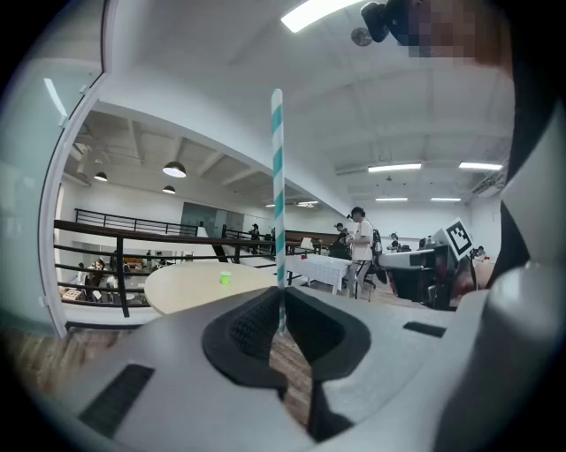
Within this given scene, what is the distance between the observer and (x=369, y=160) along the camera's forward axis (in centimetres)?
358.8

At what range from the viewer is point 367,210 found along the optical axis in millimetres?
6064

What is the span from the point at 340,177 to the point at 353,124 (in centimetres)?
251.0

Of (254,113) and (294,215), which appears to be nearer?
(254,113)

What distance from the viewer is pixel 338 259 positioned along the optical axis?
236.4 cm

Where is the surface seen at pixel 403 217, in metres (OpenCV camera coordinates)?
(5.734, -0.308, 5.049)

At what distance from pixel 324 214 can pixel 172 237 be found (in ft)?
22.672

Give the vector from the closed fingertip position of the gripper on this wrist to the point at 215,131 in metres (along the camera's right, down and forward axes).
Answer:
(-0.835, -1.193, 1.243)

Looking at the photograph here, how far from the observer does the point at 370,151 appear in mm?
3166

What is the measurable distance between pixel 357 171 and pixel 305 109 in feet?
9.527

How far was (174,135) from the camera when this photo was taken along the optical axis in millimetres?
2796

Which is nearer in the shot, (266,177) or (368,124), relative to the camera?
(368,124)

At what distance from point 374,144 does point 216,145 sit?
12.383 ft

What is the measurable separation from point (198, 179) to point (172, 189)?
201.6cm

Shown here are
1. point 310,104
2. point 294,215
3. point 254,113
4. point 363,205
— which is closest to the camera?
point 254,113

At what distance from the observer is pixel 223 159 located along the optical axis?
15.257 feet

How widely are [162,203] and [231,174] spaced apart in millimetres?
3620

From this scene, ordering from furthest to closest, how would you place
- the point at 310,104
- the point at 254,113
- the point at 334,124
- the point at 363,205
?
the point at 363,205 > the point at 334,124 > the point at 310,104 > the point at 254,113

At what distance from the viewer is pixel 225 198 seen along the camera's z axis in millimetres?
7437

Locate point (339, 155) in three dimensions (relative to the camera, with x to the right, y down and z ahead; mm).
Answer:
(1769, -2144, 3732)

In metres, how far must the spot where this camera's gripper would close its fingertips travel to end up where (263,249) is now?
6.193

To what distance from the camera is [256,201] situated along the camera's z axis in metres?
8.078

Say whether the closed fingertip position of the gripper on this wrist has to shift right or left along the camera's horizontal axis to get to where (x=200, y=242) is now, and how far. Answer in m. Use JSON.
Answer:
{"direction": "left", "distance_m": 0.945}

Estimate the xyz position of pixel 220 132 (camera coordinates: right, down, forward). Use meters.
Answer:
(-0.781, -1.157, 1.407)

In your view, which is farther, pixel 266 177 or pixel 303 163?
pixel 266 177

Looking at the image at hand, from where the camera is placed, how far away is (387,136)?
242.2cm

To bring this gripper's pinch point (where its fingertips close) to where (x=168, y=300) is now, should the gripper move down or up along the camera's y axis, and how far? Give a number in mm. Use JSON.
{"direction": "down", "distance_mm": 329}
